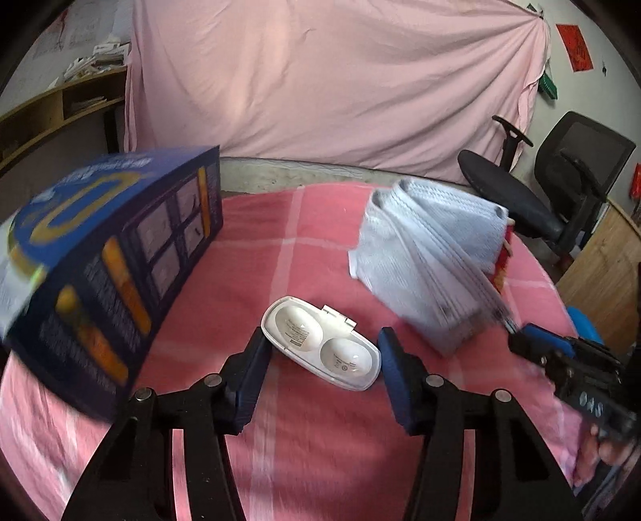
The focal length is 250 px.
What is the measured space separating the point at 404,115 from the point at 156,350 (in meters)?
1.07

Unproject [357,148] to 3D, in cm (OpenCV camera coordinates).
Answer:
(14.9, -51.2, 93.6)

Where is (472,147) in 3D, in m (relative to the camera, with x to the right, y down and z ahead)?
(0.680, -0.560, 0.858)

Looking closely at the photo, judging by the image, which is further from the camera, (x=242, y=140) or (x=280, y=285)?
(x=242, y=140)

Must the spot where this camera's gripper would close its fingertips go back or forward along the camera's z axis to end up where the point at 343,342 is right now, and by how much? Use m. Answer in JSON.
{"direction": "back", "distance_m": 0.019}

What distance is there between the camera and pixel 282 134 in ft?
2.94

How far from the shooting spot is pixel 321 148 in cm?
94.6

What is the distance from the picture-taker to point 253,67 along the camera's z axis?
0.68 meters

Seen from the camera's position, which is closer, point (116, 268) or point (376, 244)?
point (116, 268)

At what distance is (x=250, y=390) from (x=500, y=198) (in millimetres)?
689

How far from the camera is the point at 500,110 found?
705 millimetres

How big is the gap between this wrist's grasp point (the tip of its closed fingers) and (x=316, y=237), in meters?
0.08

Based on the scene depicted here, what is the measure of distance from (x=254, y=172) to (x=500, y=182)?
1.01 meters

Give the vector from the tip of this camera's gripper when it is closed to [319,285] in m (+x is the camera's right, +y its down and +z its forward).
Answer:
(-0.002, -0.026, 0.017)

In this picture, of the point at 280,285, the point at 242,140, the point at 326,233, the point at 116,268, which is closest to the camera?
the point at 116,268

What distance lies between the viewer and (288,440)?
0.280ft

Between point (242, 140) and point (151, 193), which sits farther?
point (242, 140)

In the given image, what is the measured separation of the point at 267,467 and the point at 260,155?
108.7cm

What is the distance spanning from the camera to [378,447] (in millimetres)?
87

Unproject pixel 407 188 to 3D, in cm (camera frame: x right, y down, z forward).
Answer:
(4.4, -4.3, 11.8)

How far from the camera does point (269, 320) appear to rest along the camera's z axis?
4.33 inches

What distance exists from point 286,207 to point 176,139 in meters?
1.01

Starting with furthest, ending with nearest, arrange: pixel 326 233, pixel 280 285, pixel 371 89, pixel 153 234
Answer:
pixel 371 89 > pixel 326 233 > pixel 280 285 > pixel 153 234

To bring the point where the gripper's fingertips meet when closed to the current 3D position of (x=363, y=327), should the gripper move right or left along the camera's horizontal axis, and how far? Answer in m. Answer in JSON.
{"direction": "right", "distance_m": 0.023}

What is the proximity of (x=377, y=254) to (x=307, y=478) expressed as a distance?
0.11m

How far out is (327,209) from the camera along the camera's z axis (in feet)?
0.69

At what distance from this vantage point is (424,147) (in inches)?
35.59
